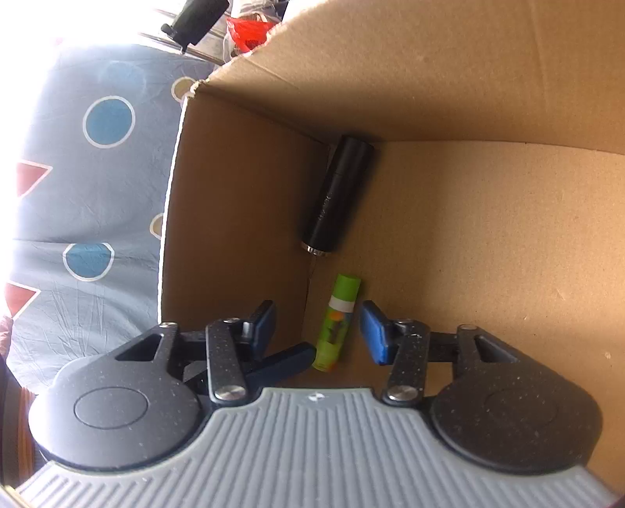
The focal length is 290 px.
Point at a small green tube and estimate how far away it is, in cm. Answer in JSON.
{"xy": [336, 323], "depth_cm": 18.6}
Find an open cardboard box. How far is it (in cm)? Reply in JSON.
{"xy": [489, 243], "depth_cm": 13.8}
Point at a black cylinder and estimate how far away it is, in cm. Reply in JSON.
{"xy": [336, 195], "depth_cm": 18.5}
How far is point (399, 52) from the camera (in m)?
0.085
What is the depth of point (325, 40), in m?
0.087
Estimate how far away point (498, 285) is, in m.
0.133
